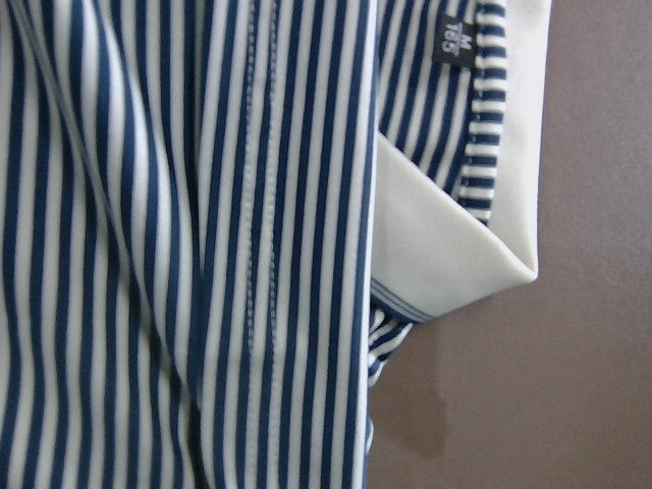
Query: How far away does pixel (x=186, y=188) sit from the point where this was shot?
A) 5.2 inches
B) 2.7 inches
C) 10.0 inches
Result: A
Query: distance from camera to pixel (x=57, y=141)?
A) 2.6 inches
B) 4.9 inches
C) 9.0 inches
Result: B
Query: Which is nearer to us in this shot, pixel (x=541, y=456) or pixel (x=178, y=284)?
A) pixel (x=541, y=456)
B) pixel (x=178, y=284)
Result: B
